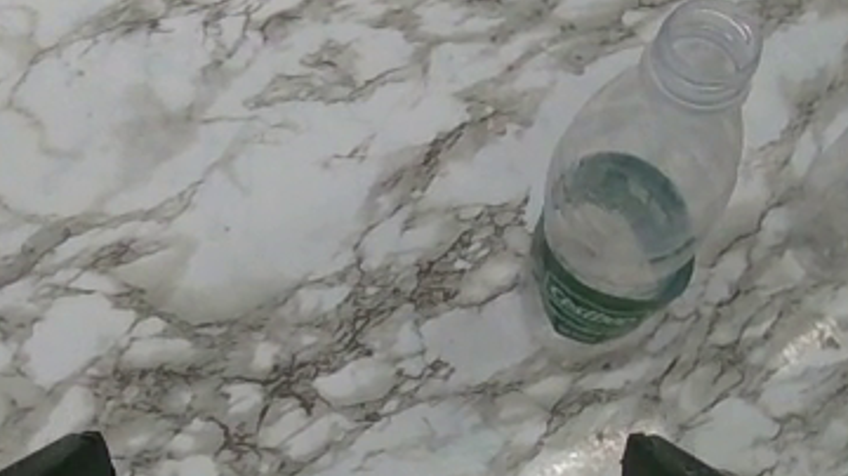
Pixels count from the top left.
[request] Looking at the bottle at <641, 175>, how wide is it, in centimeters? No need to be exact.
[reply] ~6 centimeters
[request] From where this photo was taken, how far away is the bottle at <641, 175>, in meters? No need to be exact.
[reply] ~0.30 meters
